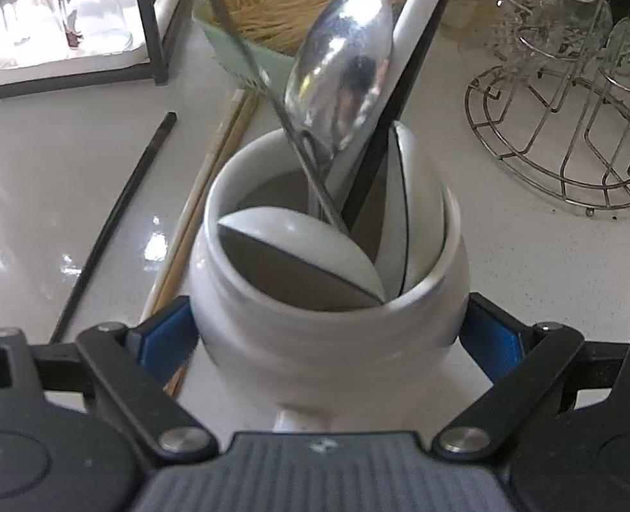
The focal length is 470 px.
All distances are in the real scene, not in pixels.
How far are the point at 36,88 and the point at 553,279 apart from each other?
42.6cm

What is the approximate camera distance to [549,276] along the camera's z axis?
255 millimetres

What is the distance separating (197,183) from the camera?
0.949ft

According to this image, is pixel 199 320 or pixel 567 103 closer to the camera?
pixel 199 320

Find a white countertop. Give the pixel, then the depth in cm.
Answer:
[544, 304], 24.5 cm

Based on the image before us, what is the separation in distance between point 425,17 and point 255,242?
6.7 cm

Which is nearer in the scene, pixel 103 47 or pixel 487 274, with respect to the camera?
pixel 487 274

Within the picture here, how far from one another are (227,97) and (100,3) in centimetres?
15.2

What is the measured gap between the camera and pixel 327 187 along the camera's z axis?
0.356 ft

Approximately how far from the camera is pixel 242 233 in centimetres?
10.4

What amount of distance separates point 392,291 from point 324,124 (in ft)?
0.13

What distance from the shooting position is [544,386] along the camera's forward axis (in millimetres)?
70

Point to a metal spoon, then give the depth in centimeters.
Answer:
(341, 74), 10.3 centimeters

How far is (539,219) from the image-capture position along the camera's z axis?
0.28 m

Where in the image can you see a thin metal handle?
(235, 35)

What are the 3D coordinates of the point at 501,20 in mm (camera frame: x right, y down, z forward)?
(132, -161, 284)

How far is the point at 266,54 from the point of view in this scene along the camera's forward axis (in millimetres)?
274

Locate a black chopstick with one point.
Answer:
(113, 221)

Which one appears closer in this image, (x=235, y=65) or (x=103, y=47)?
(x=235, y=65)

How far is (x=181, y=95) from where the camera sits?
1.134ft

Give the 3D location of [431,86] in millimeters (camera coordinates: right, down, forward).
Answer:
(94, -134, 355)

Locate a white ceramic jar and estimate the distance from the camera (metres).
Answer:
(329,323), 0.096 metres
